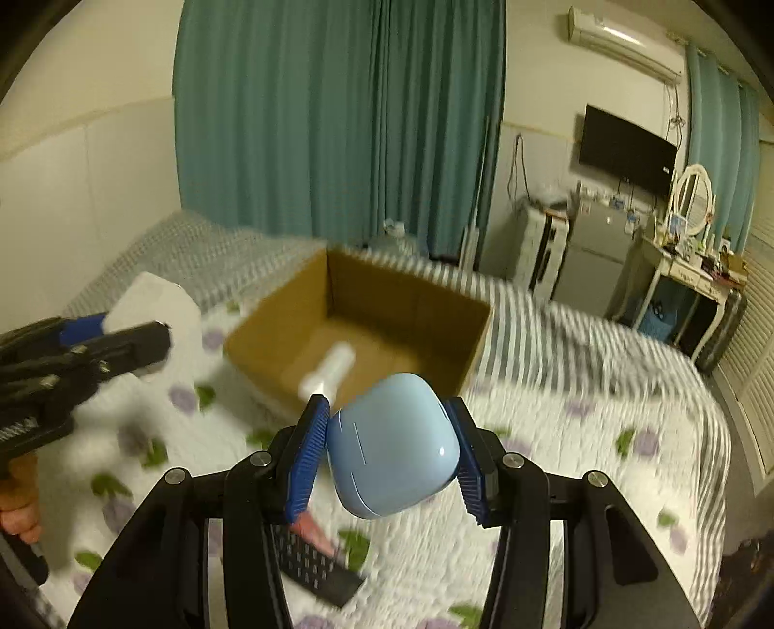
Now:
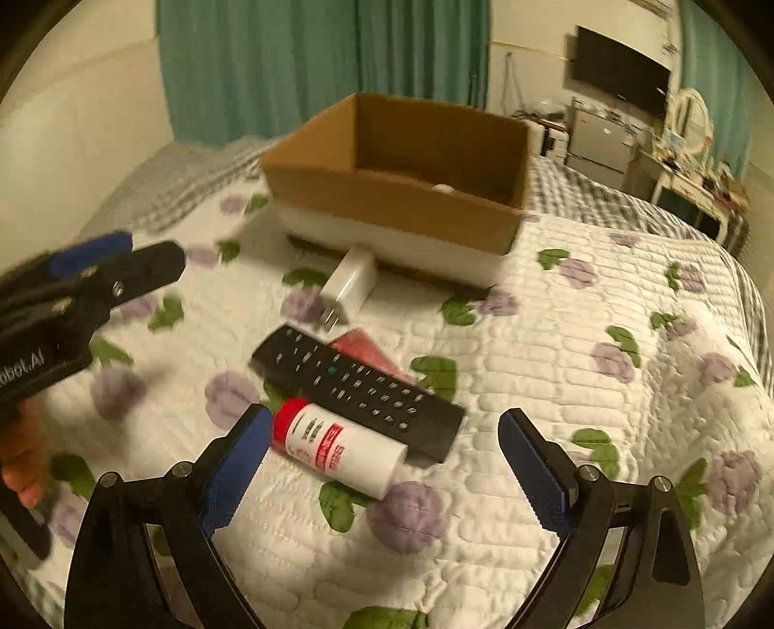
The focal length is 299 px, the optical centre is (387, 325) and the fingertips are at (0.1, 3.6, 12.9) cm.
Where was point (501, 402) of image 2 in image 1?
[396, 576]
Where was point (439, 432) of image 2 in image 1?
[344, 588]
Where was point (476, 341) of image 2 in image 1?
[389, 524]
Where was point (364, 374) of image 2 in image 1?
[295, 542]
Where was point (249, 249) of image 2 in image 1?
[222, 398]
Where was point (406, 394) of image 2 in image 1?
[322, 563]
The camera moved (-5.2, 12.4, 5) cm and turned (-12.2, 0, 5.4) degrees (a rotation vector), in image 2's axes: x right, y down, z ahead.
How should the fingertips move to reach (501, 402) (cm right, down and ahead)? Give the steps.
Same point in image 1: (396, 576)
Lens distortion: large, but it has little effect on this depth
With the camera's turn undone = (396, 576) rotated by (12.2, 0, -5.4) degrees = (412, 481)
Shift in x = 412 − 501 = -89 px
Pixels from centre = 412 − 387 = 25 px
Depth = (focal length × move right − pixels from centre × move ahead) ÷ shift = (299 × (-5.2) − 25 × 5) ÷ (-89) = (-1554.8 − 125) ÷ (-89) = -1679.8 ÷ (-89) = 18.9 cm
Right of the camera ≈ 7.8 cm
Down from the camera ≈ 5.3 cm
Offset = (right, down, depth) − fingertips = (7.8, 5.3, 18.9) − (0.1, 3.6, 12.9) = (7.7, 1.7, 6.0) cm
Between the fingers? no
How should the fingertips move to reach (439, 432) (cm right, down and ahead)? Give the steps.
Same point in image 1: (344, 588)
Lens distortion: too large to triangulate
Depth by eye ≈ 17.2 cm
Right of the camera ≈ 3.1 cm
Down from the camera ≈ 6.5 cm
Offset = (right, down, depth) − fingertips = (3.1, 6.5, 17.2) − (0.1, 3.6, 12.9) = (3.0, 2.9, 4.3) cm
Between the fingers? no
